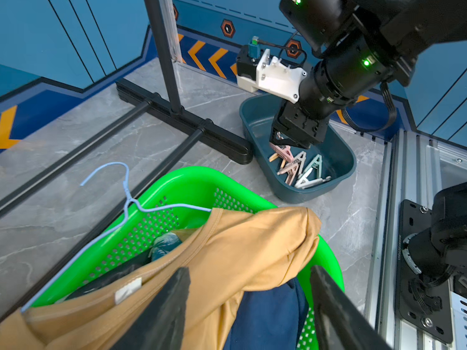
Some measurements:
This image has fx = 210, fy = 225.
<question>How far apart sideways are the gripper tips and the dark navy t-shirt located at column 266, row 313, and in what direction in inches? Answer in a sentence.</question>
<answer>To line the gripper up with the dark navy t-shirt located at column 266, row 313, it needs to move 0.6 inches to the right.</answer>
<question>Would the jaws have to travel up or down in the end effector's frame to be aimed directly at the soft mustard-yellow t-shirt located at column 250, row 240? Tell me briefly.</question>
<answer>Move down.</answer>
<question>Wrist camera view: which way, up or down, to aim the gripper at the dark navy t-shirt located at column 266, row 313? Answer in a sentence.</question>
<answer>Aiming the end effector at the dark navy t-shirt located at column 266, row 313 requires, in the camera image, a move down.</answer>
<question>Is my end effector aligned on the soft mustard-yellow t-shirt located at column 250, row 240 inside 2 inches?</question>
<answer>No</answer>
